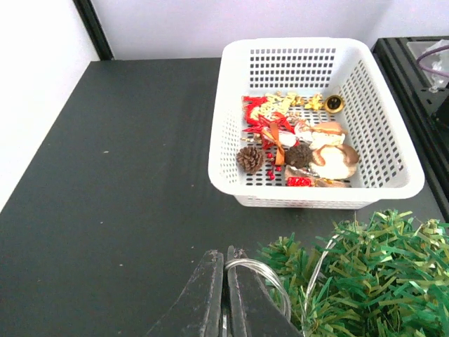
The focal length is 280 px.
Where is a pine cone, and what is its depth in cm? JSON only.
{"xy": [250, 157], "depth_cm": 44.3}
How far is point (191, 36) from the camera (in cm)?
72.3
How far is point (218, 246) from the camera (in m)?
0.400
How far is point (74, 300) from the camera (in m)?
0.365
